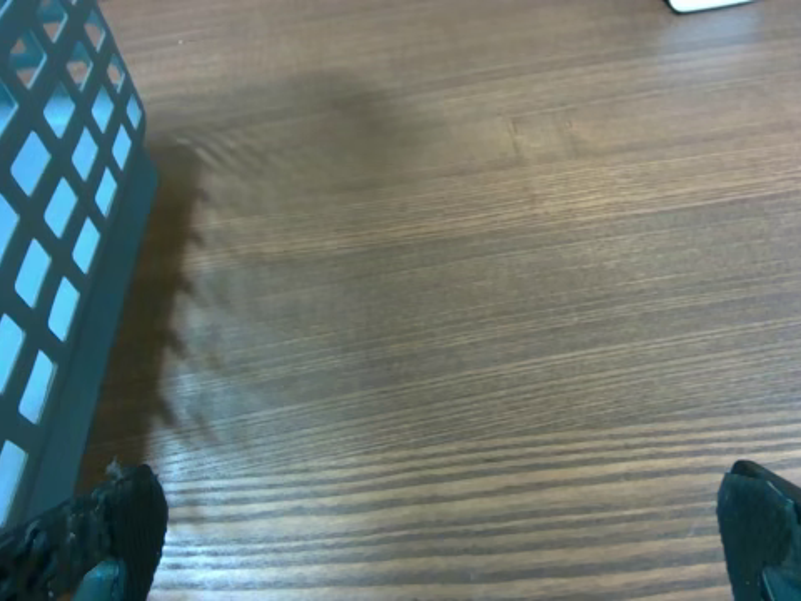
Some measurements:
Question: Side offset from my fingertips to the basket seen at column 34, row 181, in cm? Use signs: + is right.
Answer: -16.4

Question: From the wrist camera's point of view, how high or low is the basket seen at column 34, row 181 relative to the gripper's aim, in cm? Count up as positive.
Answer: 2.1

Question: Along the line the hand is pointing, how far ahead of the fingertips does the basket seen at column 34, row 181 lie, in cm?
Answer: 14.2

